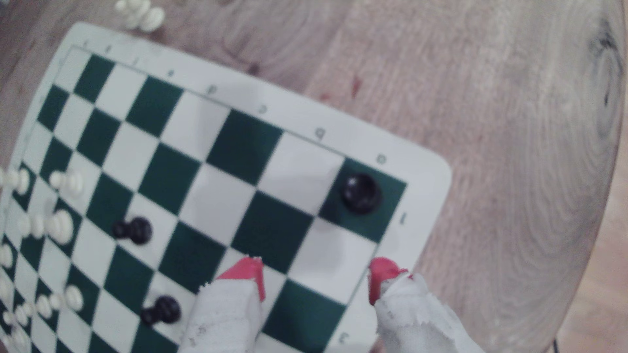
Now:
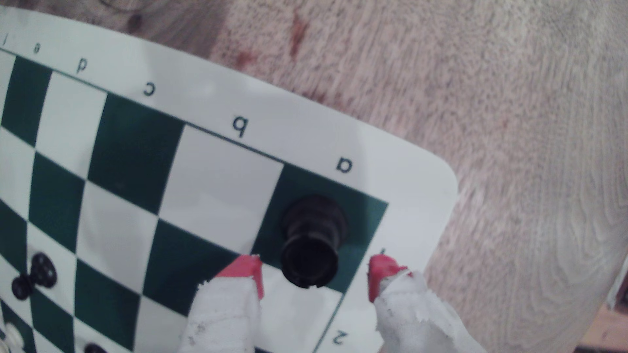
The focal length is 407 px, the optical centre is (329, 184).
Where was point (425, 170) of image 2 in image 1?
[430, 163]
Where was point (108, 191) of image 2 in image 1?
[221, 171]
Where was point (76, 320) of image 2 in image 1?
[157, 273]
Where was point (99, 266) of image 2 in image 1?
[197, 225]
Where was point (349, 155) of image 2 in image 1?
[384, 153]
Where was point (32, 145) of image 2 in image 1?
[157, 137]
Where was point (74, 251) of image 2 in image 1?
[177, 214]
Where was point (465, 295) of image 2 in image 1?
[462, 253]
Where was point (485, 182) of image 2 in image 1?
[470, 173]
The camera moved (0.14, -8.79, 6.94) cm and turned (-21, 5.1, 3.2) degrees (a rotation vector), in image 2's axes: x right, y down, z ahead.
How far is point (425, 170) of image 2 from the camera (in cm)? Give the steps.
Match in image 1: (430, 163)
Lens distortion: small
Corrected for the turn = (430, 163) rotated by (21, -5.1, -3.2) degrees = (394, 0)
Disparity in y = 0 - 170 = -170 px
Pixels from centre = 0 - 184 = -184 px
Depth = (focal length * move down - pixels from centre * move ahead) / disparity = (407 * (-8.79) - (-184) * 6.94) / (-170) = (-3577.53 - (-1276.96)) / (-170) = -2300.57 / (-170) = 13.5 cm
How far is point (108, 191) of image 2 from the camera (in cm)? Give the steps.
Match in image 1: (221, 171)
Lens distortion: too large to triangulate
Estimated depth ~ 13.8 cm
